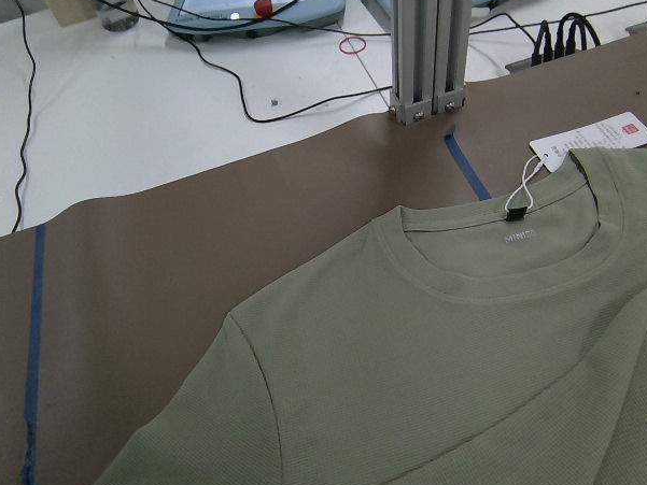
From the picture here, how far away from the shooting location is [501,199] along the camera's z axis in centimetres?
42.3

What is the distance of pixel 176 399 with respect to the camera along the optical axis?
363 mm

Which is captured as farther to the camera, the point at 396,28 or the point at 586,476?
the point at 396,28

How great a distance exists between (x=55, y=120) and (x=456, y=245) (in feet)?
2.131

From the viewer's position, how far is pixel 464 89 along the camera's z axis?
47.6 cm

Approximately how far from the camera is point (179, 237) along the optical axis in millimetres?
450

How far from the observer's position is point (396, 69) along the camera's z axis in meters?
0.448

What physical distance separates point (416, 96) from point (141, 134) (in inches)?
16.47

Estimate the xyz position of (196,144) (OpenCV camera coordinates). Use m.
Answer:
(-0.173, -0.134, 0.677)

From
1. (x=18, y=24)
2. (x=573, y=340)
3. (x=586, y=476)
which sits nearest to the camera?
(x=586, y=476)

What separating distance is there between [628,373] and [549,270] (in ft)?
0.289

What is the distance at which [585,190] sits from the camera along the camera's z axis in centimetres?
41.6

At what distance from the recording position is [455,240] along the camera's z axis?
40.7cm

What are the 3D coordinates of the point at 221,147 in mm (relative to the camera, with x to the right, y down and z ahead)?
(-137, -127, 666)

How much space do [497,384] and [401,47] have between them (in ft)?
0.917

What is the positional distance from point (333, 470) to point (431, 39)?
0.344 metres

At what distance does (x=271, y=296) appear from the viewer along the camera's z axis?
0.399m

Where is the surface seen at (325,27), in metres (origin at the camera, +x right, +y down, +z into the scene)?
(0.003, -0.344, 0.794)

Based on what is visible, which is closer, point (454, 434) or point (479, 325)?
point (454, 434)

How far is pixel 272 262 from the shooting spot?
0.420m

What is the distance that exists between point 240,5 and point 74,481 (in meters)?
0.727

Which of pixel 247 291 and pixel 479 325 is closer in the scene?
pixel 479 325

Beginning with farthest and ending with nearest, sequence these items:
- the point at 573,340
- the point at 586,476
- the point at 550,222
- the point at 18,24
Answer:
the point at 18,24 > the point at 550,222 > the point at 573,340 > the point at 586,476
